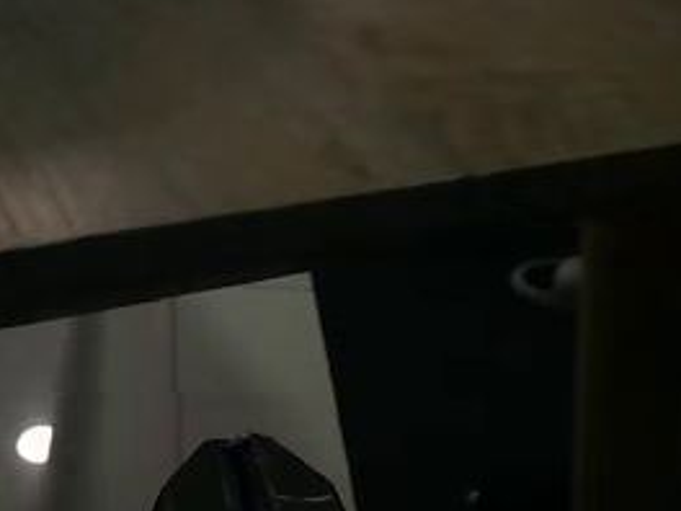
Of point (158, 238) and point (612, 24), the one sitting further away is point (612, 24).
In camera coordinates, point (27, 145) has a depth of 7.8 inches.
The distance between the lens and point (323, 486) is 3.5 inches.
From the viewpoint of this photo, point (156, 70) is 9.3 inches away.
Given point (592, 130) and point (119, 264), the farther one from the lens is point (592, 130).
distance from point (592, 130) to point (612, 24) is roughly 2.9 inches
